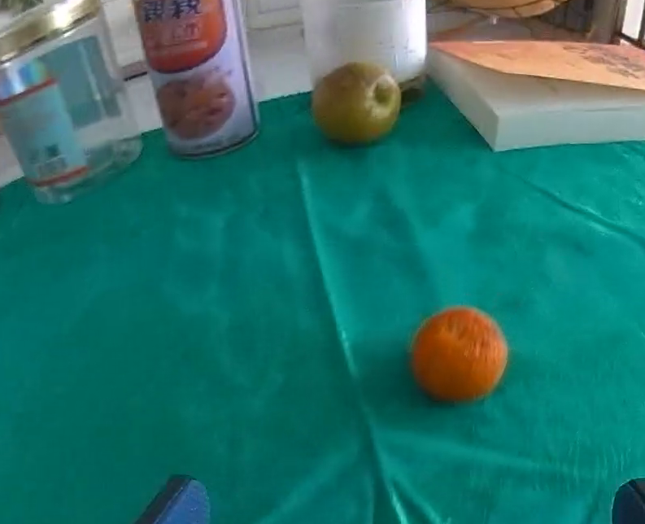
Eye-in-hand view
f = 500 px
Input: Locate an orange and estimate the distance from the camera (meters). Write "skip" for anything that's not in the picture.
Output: (459, 354), 0.150 m
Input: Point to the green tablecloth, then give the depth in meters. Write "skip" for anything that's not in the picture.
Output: (576, 306), 0.183 m
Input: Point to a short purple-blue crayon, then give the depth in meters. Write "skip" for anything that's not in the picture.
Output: skip
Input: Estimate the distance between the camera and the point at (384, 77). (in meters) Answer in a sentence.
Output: The range from the camera to the point at (384, 77) is 0.274 m.
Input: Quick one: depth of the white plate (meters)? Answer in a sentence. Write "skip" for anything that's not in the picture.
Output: skip
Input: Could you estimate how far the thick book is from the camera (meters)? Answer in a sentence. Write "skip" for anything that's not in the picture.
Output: In camera coordinates, the thick book has a depth of 0.274 m.
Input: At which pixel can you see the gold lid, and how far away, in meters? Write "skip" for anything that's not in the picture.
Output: (40, 28), 0.250 m
